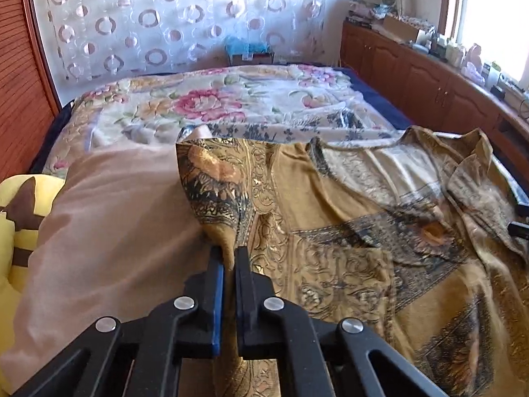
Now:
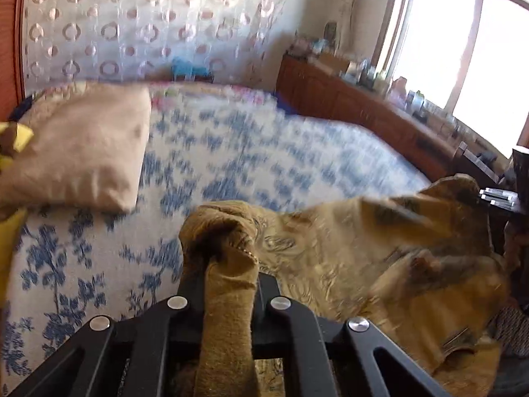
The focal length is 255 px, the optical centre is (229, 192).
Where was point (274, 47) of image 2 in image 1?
[332, 14]
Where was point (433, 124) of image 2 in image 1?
[512, 102]
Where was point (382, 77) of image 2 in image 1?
[454, 45]
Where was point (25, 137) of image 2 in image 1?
[47, 195]
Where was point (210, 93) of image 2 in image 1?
[276, 76]
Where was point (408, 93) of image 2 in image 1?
[484, 63]
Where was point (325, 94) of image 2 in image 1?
[397, 65]
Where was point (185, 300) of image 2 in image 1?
on the gripper
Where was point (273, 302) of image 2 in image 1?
on the gripper
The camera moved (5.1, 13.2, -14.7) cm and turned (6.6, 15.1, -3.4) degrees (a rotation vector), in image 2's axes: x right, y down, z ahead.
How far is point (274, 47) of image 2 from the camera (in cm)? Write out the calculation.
Match in image 1: (332, 14)
Lens distortion: too large to triangulate
Depth ≈ 210.1 cm
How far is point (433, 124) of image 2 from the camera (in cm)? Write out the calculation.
Match in image 1: (512, 102)
Lens distortion: too large to triangulate
Depth ≈ 133.2 cm
